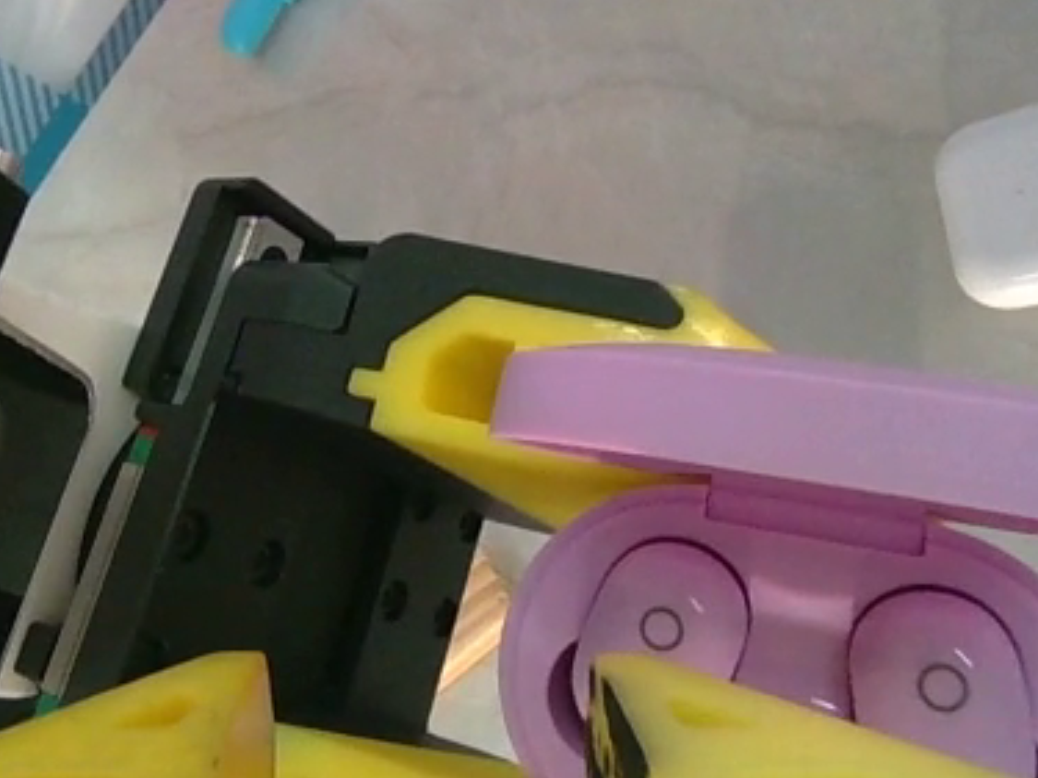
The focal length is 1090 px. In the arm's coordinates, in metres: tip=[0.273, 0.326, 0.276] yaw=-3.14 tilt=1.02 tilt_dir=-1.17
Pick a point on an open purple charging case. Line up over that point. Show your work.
Open purple charging case: pixel (787, 580)
Spot straight below the gripper: (549, 726)
Gap right in the image ≈ 0.024 m
Gap up in the image ≈ 0.013 m
Image right, in the arm's axes = (cos(yaw), sin(yaw)) = (cos(-3.14), sin(-3.14)) = (-1.000, -0.002)
Image up, in the arm's axes = (-sin(yaw), cos(yaw)) = (0.002, -1.000)
Move = gap right · image right + gap up · image up = 0.024 · (-1.000, -0.002) + 0.013 · (0.002, -1.000) = (-0.024, -0.013) m
Goal = tip + move = (0.273, 0.326) + (-0.024, -0.013) = (0.249, 0.313) m
Length of the move = √((-0.024)² + (-0.013)²) = 0.027 m
Lined up before the move (within 0.02 m)? 0.027 ≥ 0.02, so no
